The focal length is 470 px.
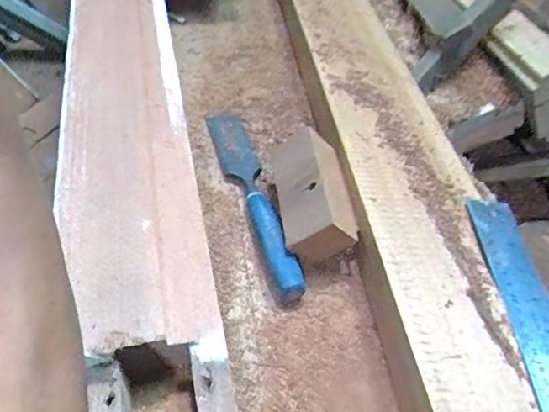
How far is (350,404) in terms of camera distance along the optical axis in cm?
32.6

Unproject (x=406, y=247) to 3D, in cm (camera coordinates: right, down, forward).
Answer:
(9.8, 3.1, 35.7)

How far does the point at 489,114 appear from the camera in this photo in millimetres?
545

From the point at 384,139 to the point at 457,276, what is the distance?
14.5cm

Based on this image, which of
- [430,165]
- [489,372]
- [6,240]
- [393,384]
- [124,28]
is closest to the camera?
[6,240]

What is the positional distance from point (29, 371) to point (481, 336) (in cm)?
26.4

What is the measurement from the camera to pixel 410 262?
34.7 cm

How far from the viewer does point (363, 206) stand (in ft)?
1.25

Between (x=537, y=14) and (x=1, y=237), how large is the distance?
27.07 inches

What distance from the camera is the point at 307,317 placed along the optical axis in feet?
1.21

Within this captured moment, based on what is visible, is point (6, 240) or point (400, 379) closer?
point (6, 240)

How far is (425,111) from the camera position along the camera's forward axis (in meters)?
0.48

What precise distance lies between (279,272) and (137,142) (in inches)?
6.61

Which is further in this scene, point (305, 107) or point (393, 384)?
point (305, 107)

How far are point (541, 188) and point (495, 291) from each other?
0.35 m

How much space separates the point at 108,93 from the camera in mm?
454

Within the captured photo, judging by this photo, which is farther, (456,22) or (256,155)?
(456,22)

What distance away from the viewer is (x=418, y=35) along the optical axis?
59.0 centimetres

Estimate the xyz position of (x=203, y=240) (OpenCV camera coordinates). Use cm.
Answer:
(-5.4, 2.6, 35.7)

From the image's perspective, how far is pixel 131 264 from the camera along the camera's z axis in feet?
1.08

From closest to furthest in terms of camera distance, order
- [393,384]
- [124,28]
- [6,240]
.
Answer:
1. [6,240]
2. [393,384]
3. [124,28]

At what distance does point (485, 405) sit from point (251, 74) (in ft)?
1.46

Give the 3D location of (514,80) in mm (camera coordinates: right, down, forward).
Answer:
(270, -142, 547)
